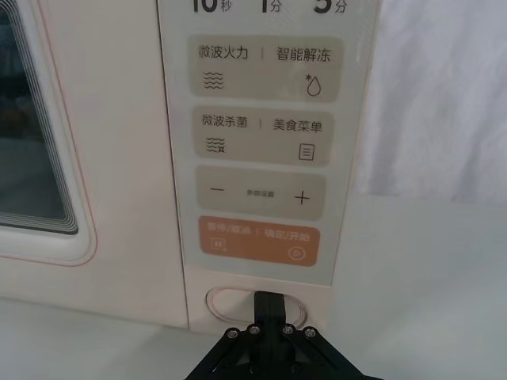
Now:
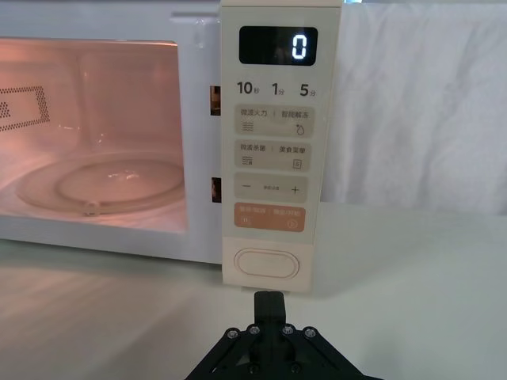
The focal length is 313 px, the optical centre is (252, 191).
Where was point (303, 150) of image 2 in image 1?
[317, 127]
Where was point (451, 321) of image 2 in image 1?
out of view
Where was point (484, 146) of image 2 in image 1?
out of view
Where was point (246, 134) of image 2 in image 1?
[212, 95]
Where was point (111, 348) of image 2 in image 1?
out of view
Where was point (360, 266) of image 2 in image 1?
[395, 293]
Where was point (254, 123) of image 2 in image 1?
[225, 75]
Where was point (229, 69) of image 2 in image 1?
out of view
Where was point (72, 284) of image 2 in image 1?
out of view
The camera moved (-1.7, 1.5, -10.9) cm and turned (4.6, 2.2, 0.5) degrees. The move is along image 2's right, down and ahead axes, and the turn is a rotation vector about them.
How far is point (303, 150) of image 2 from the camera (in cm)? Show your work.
In image 1: (317, 127)
Lens distortion: small
Corrected for the turn = (317, 127) rotated by (-4.6, -2.2, -0.5) degrees = (303, 153)
Shift in y = 153 - 150 = 3 px, too small to triangulate
Depth: about 23.5 cm
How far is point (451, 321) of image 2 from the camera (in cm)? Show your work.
In image 1: out of view, so can't triangulate
Depth: about 27.9 cm
